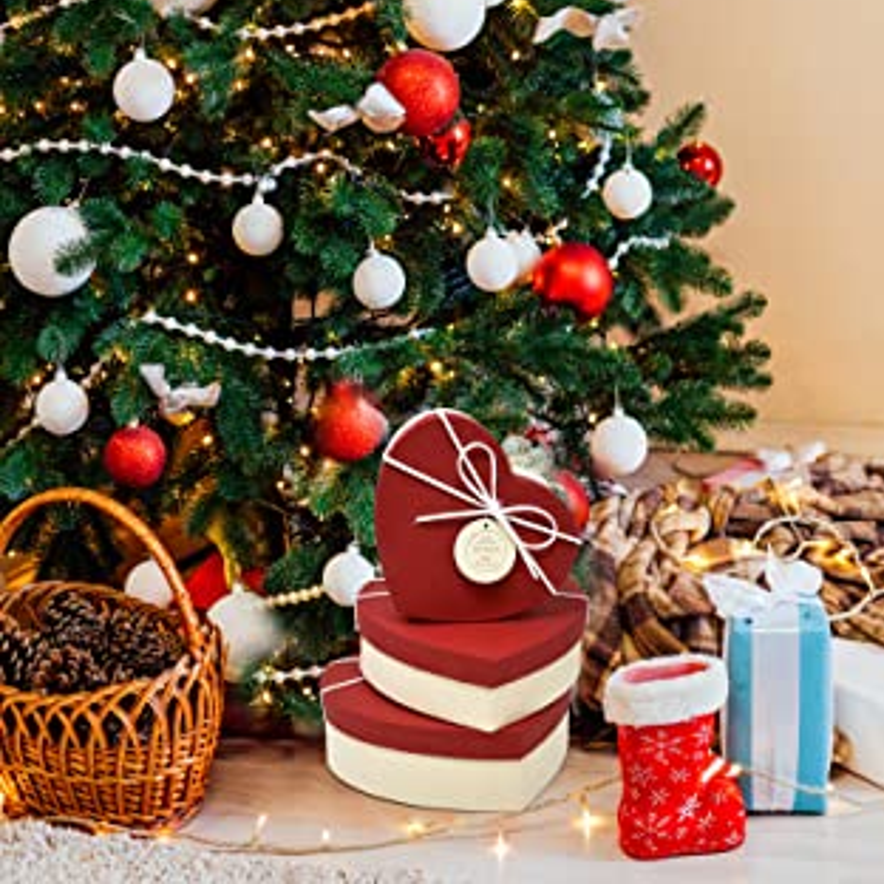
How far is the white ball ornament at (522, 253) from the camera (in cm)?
450.3
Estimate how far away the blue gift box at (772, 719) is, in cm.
397.7
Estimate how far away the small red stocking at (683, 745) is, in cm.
384.8
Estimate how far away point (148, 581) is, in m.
4.29
